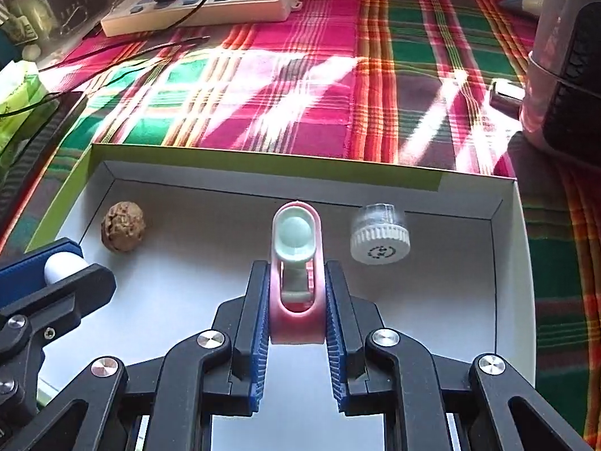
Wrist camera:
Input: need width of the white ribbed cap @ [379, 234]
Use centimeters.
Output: Maybe 2.6 centimeters.
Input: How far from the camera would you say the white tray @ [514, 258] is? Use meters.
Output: That's 0.128 meters.
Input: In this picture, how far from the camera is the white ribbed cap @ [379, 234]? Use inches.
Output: Close to 5.5 inches.
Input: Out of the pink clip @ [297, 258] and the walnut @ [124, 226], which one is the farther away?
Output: The walnut, it's more distant.
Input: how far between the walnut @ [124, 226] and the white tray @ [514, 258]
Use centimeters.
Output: ~18.8 centimeters
